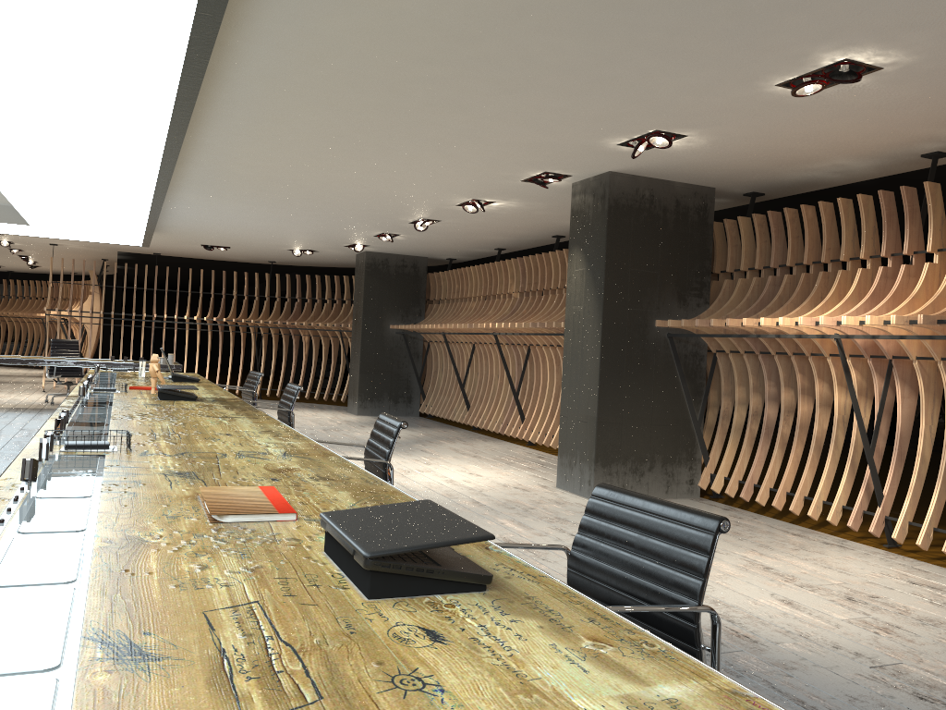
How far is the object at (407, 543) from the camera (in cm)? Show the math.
Edge pixels: (324, 550), (493, 537)
Physical size: about 34.7 cm
Apparent size = sqrt((493 - 324)^2 + (550 - 537)^2) = 169 px
Focal length: about 820 px
Depth = focal length * physical size / apparent size = 820 * 34.7 / 169 = 168.4 cm
